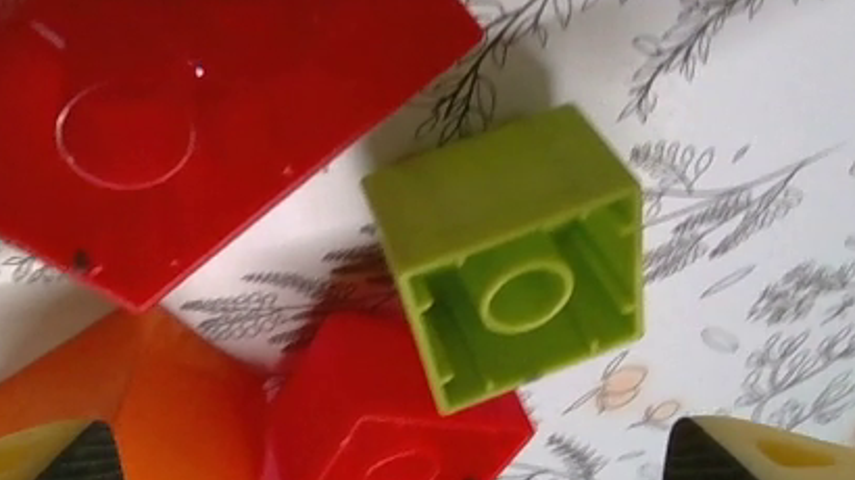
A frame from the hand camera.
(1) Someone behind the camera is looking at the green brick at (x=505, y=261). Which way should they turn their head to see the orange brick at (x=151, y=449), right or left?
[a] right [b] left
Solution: b
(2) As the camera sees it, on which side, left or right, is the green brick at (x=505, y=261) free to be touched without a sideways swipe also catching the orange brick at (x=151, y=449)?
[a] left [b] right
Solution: b
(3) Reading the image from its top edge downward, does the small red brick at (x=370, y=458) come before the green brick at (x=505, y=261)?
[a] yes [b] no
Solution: b
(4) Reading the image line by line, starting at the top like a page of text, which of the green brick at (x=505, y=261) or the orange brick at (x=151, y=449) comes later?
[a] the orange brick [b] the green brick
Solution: a
